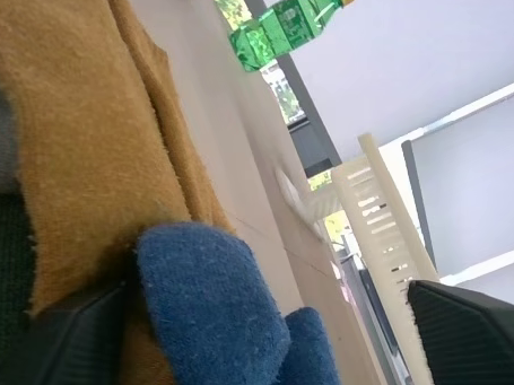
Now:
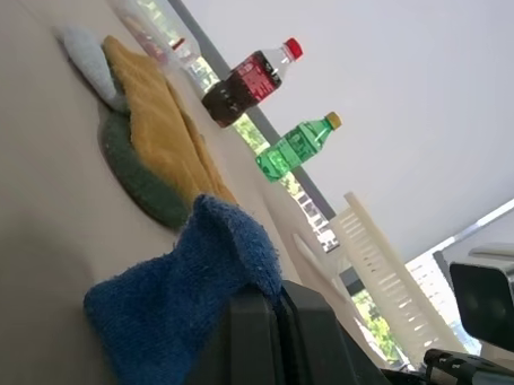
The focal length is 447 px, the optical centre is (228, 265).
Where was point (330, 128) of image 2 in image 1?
[338, 3]
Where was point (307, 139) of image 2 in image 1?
[305, 17]
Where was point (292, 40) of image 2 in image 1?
out of view
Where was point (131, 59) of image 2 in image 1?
out of view
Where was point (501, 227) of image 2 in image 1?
[477, 122]
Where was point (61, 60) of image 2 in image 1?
out of view
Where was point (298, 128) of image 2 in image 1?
out of view
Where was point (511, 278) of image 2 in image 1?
out of view
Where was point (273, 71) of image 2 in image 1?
out of view
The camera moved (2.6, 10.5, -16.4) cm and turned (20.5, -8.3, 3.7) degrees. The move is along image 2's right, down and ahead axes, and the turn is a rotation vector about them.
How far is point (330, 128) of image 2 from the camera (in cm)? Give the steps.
Match in image 1: (338, 3)
Lens distortion: too large to triangulate
Depth by eye ≈ 74.0 cm
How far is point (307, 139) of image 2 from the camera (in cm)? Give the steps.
Match in image 1: (305, 17)
Lens distortion: too large to triangulate
Depth by eye ≈ 72.3 cm
